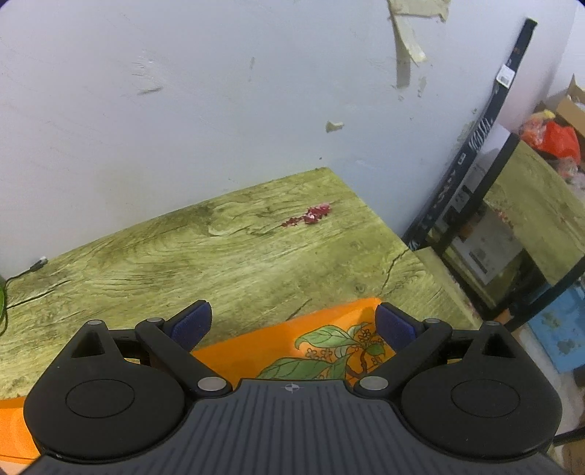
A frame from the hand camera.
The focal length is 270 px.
farther one between the surface at (392, 373) and the surface at (328, 298): The surface at (328, 298).
3D distance between the surface at (238, 299) and the surface at (274, 275): 4.2 centimetres.
closer to camera (the surface at (236, 110) vs the surface at (475, 240)): The surface at (236, 110).
the surface at (462, 245) observed depth: 70.8 centimetres.
the surface at (392, 373) distance from the surface at (475, 240): 78.3 centimetres.
true distance the surface at (328, 298) to the surface at (462, 245): 66.3 centimetres.
the surface at (238, 299) range from camera: 23.7 centimetres.
